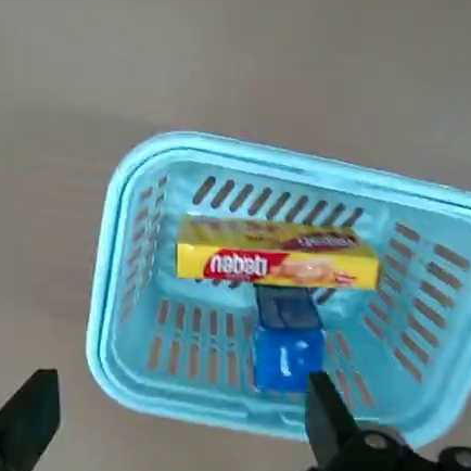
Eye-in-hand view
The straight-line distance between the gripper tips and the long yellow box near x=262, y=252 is 26 cm.
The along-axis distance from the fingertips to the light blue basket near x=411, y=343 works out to 25 cm.
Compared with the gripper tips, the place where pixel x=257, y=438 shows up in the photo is lower.
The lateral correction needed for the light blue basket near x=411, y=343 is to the right.
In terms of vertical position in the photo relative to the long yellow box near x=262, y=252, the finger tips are further down.
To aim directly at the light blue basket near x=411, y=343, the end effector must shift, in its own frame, down.
